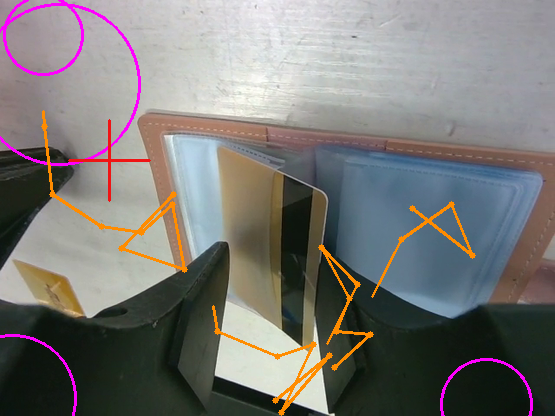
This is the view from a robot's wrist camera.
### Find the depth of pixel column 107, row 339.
It's roughly 4.4 cm from the lens.

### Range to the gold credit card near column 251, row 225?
14.0 cm.

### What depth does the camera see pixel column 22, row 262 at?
26.3 cm or so.

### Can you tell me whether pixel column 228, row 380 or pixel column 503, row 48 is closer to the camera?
Looks like pixel column 503, row 48.

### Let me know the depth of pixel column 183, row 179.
About 15.5 cm.

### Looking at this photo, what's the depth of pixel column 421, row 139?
Roughly 11.4 cm.

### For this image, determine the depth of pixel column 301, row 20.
Estimated at 10.5 cm.

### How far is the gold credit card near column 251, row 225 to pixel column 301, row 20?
They're about 7.6 cm apart.

